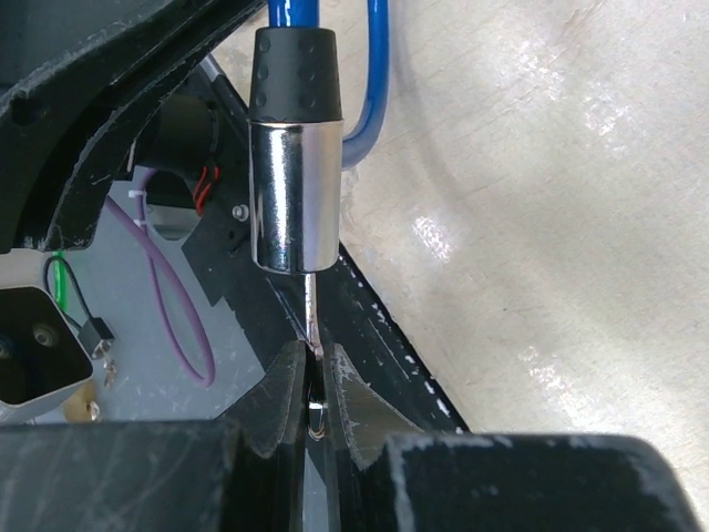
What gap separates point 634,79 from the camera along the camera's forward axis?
23.8 cm

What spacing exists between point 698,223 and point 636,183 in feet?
0.10

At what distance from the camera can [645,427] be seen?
23.7cm

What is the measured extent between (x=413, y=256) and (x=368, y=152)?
7.6cm

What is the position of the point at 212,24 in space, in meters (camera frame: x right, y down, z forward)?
(-0.036, -0.061, 0.119)

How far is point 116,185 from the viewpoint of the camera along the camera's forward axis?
18.72 inches

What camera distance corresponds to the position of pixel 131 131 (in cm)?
13.7

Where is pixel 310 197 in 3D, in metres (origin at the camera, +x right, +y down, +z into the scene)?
(-0.011, -0.017, 0.119)

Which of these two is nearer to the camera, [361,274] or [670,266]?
[670,266]

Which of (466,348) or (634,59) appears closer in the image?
(634,59)

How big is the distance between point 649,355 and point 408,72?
20.6cm

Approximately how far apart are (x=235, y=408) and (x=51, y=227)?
0.09 meters

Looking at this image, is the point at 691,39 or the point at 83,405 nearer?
the point at 691,39

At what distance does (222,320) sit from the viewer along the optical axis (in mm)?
392

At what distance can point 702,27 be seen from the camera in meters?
0.22

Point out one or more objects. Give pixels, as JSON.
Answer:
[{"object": "silver key", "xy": [311, 321]}]

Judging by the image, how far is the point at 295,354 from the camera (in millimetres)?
123

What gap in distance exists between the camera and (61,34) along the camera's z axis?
109mm
